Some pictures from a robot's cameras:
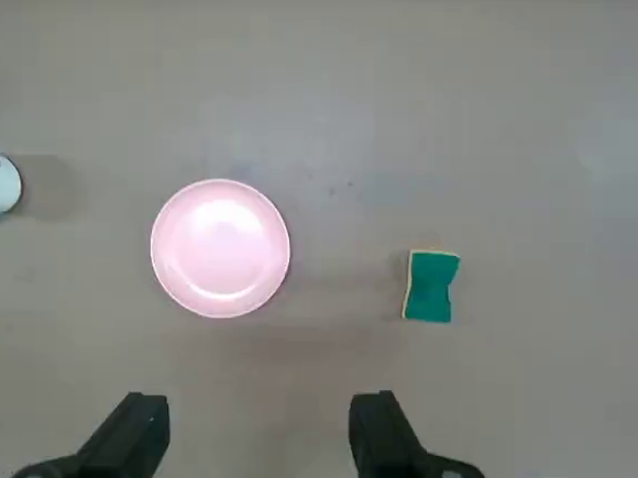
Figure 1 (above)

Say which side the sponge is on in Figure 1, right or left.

right

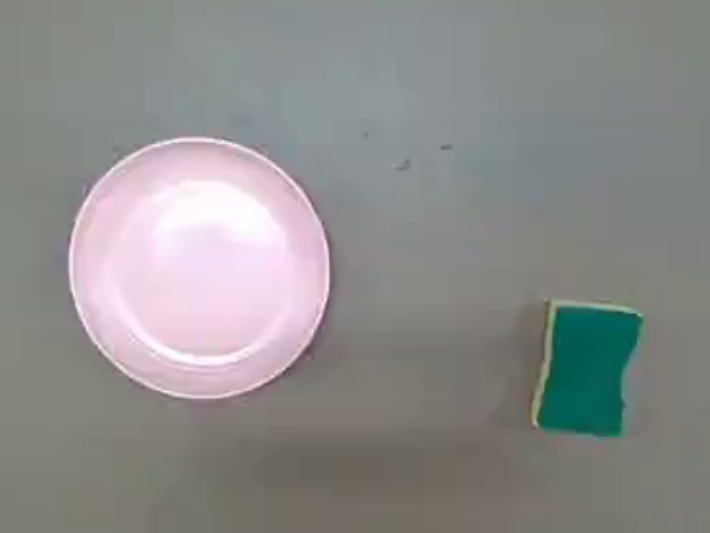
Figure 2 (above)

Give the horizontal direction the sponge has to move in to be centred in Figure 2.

left

